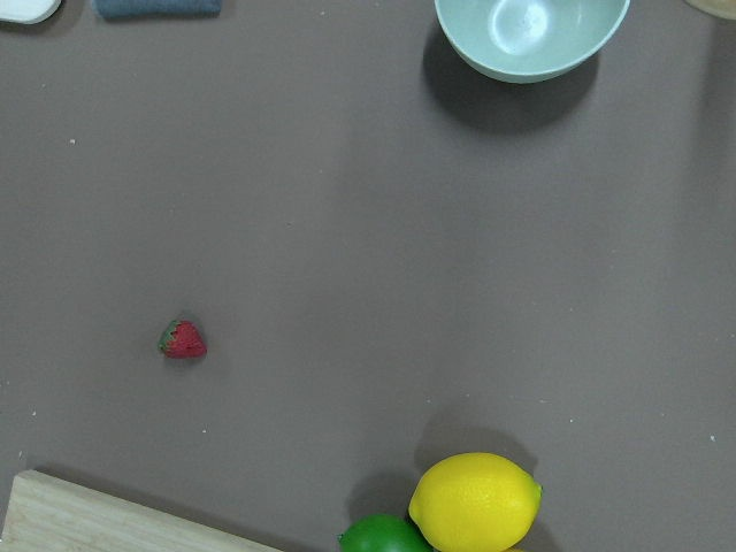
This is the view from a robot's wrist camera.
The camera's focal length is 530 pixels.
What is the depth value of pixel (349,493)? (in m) Around 0.424 m
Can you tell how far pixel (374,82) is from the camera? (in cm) Around 44.1 cm
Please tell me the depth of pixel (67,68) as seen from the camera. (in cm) Around 49.3 cm
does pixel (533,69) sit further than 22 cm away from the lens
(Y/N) Y
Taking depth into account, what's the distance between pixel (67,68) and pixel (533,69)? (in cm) Around 41.6 cm
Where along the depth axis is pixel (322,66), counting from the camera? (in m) Around 0.450 m
